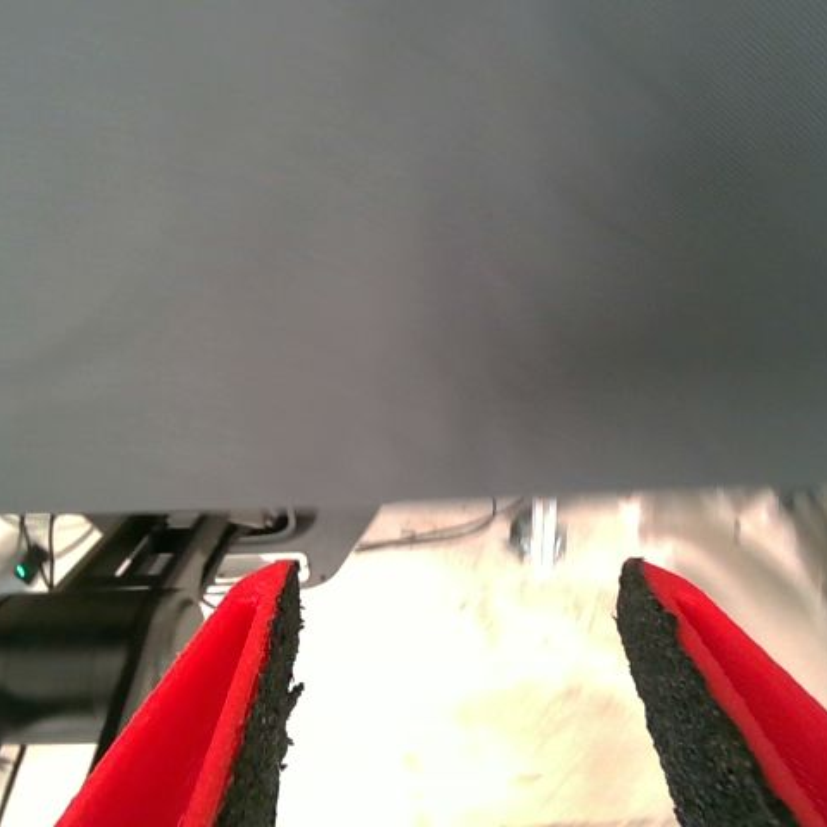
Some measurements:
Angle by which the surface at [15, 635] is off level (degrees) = 72
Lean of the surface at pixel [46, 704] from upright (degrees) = 65
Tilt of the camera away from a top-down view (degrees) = 32
